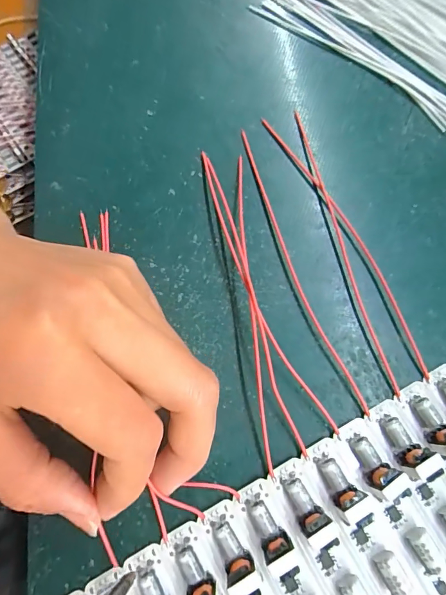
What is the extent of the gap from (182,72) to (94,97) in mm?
48

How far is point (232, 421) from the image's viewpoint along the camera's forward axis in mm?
154

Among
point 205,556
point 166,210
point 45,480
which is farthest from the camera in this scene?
point 166,210

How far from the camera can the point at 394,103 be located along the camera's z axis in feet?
0.629

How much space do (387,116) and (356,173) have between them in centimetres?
3.4

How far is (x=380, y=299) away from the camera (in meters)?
0.168

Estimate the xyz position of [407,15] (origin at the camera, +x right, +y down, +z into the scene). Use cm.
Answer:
(9.7, -14.9, 20.2)

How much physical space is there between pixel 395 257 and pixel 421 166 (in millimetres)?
49

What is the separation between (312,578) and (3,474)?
0.363 feet

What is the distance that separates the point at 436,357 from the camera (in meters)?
0.161

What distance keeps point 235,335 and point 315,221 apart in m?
0.065

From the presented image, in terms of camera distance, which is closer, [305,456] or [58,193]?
[305,456]

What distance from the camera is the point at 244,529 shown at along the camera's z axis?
0.141 m

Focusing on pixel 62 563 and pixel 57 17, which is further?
pixel 57 17

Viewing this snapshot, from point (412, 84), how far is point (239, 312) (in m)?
0.147

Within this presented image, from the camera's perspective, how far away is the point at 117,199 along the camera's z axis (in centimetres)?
17.9

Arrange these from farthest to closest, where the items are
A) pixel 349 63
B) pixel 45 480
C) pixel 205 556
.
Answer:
pixel 349 63 > pixel 205 556 > pixel 45 480

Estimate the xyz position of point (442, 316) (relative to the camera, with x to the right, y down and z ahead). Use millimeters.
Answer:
(95, 8, 166)

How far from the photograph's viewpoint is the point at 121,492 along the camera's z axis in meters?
0.120

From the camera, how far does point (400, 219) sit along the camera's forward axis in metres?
0.178

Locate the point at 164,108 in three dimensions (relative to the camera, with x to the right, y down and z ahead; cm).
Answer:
(-3.0, -9.7, 19.6)

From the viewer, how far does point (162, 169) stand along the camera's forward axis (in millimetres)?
184

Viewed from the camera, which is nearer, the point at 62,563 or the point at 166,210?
the point at 62,563
